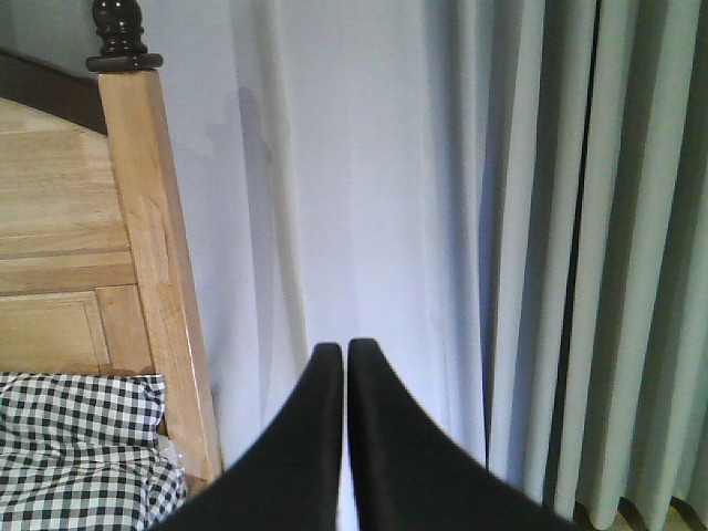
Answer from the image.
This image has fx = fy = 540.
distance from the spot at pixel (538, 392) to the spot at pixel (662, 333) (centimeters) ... 27.2
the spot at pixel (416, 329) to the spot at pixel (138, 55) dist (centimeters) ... 58.3
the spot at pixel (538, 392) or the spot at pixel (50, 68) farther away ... spot at pixel (538, 392)
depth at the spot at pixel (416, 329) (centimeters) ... 91.9
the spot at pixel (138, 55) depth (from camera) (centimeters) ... 69.9
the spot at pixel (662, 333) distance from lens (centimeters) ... 109.7
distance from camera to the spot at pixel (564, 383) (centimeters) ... 108.6
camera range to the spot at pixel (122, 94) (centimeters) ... 69.7
